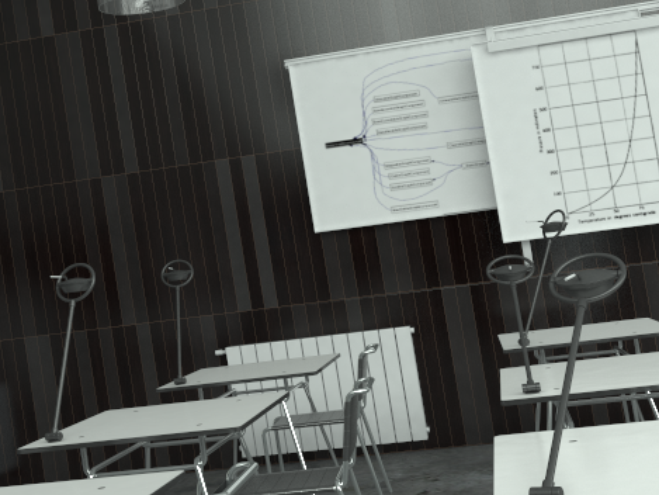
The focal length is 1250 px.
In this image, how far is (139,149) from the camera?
7.17m

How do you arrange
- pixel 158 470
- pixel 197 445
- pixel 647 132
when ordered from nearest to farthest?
pixel 158 470
pixel 647 132
pixel 197 445

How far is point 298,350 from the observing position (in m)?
6.98

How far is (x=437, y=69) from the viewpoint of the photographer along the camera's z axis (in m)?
6.93

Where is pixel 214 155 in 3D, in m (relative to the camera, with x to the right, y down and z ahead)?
(-0.66, -0.53, 7.12)

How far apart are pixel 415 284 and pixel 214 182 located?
128cm

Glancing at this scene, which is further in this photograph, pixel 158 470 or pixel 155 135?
pixel 155 135

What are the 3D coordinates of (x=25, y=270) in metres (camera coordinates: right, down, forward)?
(-1.79, 0.14, 7.26)

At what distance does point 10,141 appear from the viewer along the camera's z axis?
287 inches

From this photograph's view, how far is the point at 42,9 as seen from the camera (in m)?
7.28

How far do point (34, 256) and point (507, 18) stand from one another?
3.04m

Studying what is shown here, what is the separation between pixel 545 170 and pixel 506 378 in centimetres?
279

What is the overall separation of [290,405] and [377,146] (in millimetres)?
1523

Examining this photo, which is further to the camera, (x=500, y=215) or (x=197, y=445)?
(x=197, y=445)

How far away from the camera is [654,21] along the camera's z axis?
6.57 metres

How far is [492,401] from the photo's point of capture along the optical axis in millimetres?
6928

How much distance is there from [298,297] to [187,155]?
1039 mm

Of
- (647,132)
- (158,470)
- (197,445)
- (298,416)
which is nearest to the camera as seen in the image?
(158,470)

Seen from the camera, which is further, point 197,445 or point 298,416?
point 197,445

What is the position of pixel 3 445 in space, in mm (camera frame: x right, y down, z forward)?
(-1934, 1172, 7306)

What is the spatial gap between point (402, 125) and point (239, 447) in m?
2.03

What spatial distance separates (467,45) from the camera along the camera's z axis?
691cm

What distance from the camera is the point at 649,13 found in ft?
22.4
